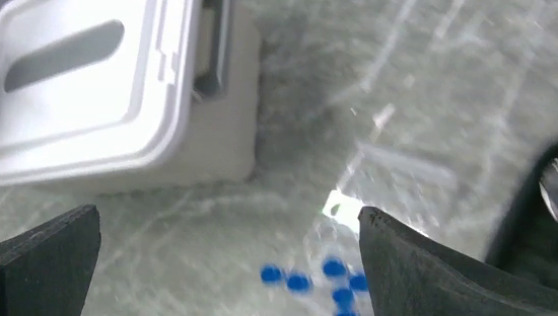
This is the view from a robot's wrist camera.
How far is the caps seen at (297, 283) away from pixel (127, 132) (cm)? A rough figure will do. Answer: About 16 centimetres, straight-line.
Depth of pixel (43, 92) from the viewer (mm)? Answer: Roughly 370 millimetres from the viewpoint.
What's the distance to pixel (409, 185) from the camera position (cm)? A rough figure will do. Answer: Looks like 35 centimetres.
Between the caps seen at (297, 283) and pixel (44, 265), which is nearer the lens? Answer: Pixel (44, 265) is nearer the lens.
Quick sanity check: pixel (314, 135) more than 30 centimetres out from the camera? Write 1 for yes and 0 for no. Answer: 1
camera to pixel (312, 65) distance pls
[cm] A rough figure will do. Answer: Approximately 43 centimetres.
